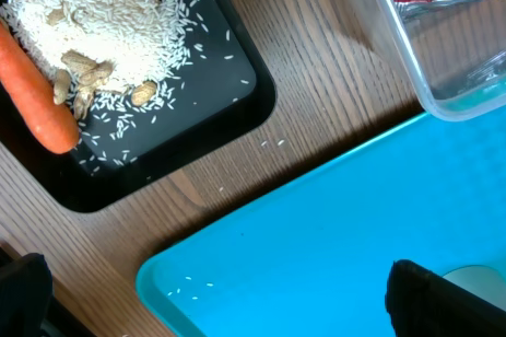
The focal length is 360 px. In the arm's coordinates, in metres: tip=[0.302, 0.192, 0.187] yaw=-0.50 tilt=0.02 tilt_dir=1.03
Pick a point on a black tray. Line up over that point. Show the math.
Black tray: pixel (222, 106)
Going straight down, the gripper lands at: (219, 84)
Error right in the image ≈ 0.002 m
Error up in the image ≈ -0.018 m
Image right, in the arm's axes = (cos(yaw), sin(yaw)) = (cos(-0.50), sin(-0.50)) = (0.878, -0.479)
Image up, in the arm's axes = (-sin(yaw), cos(yaw)) = (0.479, 0.878)
Move = error right × image right + error up × image up = 0.002 × (0.878, -0.479) + (-0.018) × (0.479, 0.878) = (-0.007, -0.017) m
Goal = tip + move = (0.302, 0.192) + (-0.007, -0.017) = (0.295, 0.175) m
Length of the move = √((-0.007)² + (-0.017)²) = 0.018 m
Lined up already (within 0.02 m)? 0.018 < 0.02, so yes
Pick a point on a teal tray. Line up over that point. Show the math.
Teal tray: pixel (443, 196)
Going straight down, the gripper lands at: (219, 84)
Error right in the image ≈ 0.196 m
Error up in the image ≈ -0.097 m
Image right, in the arm's axes = (cos(yaw), sin(yaw)) = (cos(-0.50), sin(-0.50)) = (0.878, -0.479)
Image up, in the arm's axes = (-sin(yaw), cos(yaw)) = (0.479, 0.878)
Move = error right × image right + error up × image up = 0.196 × (0.878, -0.479) + (-0.097) × (0.479, 0.878) = (0.126, -0.179) m
Goal = tip + move = (0.302, 0.192) + (0.126, -0.179) = (0.428, 0.013) m
Length of the move = √(0.126² + (-0.179)²) = 0.219 m
Lined up already (within 0.02 m)? 0.219 ≥ 0.02, so no
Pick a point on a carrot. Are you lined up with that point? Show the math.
Carrot: pixel (49, 119)
Going straight down, the gripper lands at: (219, 84)
Error right in the image ≈ -0.122 m
Error up in the image ≈ -0.021 m
Image right, in the arm's axes = (cos(yaw), sin(yaw)) = (cos(-0.50), sin(-0.50)) = (0.878, -0.479)
Image up, in the arm's axes = (-sin(yaw), cos(yaw)) = (0.479, 0.878)
Move = error right × image right + error up × image up = -0.122 × (0.878, -0.479) + (-0.021) × (0.479, 0.878) = (-0.117, 0.040) m
Goal = tip + move = (0.302, 0.192) + (-0.117, 0.040) = (0.185, 0.232) m
Length of the move = √((-0.117)² + 0.040²) = 0.124 m
Lined up (within 0.02 m)? 0.124 ≥ 0.02, so no
